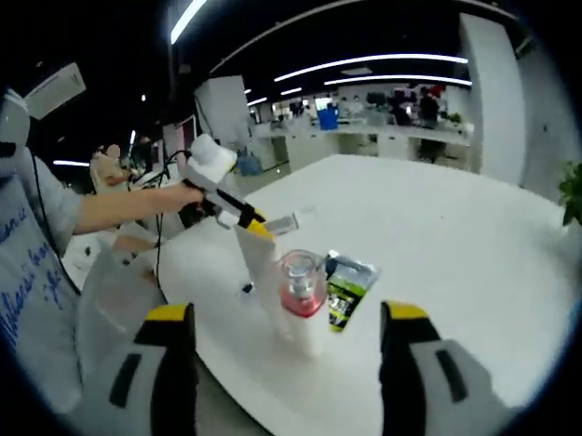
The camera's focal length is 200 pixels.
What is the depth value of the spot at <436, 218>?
16.8 in
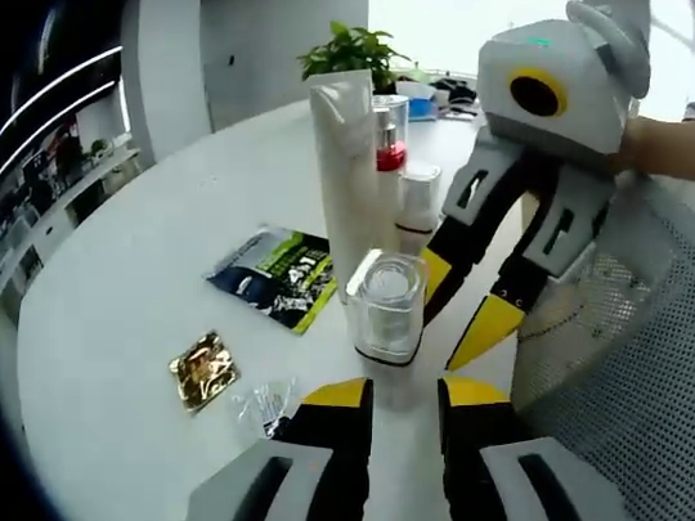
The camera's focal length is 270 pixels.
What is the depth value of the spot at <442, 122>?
29.4 in
